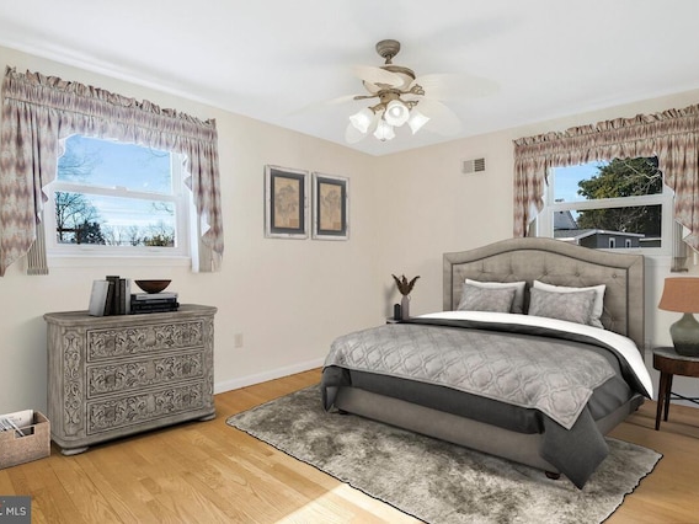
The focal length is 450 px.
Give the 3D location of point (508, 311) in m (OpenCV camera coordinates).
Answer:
(1.35, 0.42, 3.85)

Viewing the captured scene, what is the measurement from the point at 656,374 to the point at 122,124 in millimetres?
4571

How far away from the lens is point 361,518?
201 centimetres

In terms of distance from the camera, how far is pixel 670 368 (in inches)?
119

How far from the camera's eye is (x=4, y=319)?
272cm

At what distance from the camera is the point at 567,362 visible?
2.46 meters

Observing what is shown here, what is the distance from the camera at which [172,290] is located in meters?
3.56

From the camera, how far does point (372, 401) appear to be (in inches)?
120

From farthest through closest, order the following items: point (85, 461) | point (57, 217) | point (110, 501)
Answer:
point (57, 217) > point (85, 461) > point (110, 501)

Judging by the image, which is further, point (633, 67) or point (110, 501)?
point (633, 67)

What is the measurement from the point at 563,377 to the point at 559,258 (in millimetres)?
1956

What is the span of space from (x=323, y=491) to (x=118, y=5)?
2.70m

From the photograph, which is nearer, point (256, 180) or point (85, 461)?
point (85, 461)

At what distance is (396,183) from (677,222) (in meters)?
2.74

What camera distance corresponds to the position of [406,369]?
2.77 m

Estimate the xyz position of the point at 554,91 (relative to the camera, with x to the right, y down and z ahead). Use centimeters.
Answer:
(162, -135, 360)

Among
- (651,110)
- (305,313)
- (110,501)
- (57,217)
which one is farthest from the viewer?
(305,313)

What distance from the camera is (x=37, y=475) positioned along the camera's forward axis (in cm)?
235

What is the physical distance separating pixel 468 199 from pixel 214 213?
2.57m

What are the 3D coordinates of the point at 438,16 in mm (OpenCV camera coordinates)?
(485, -1338, 2463)

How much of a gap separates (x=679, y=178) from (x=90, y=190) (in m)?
4.40

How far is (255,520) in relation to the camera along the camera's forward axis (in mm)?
1981
